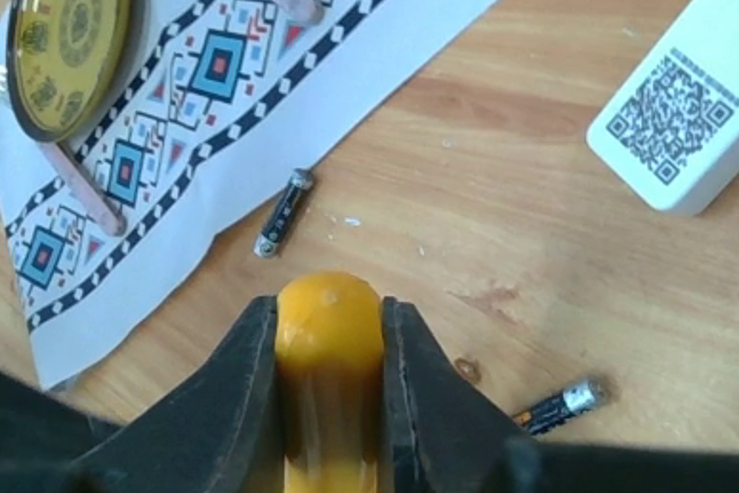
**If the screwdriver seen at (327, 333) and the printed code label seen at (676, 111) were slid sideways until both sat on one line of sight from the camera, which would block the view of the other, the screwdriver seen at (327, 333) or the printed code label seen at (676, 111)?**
The screwdriver

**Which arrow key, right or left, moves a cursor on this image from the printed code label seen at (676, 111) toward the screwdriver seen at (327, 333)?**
Left

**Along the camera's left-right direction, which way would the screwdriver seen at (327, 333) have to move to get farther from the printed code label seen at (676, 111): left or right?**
Left

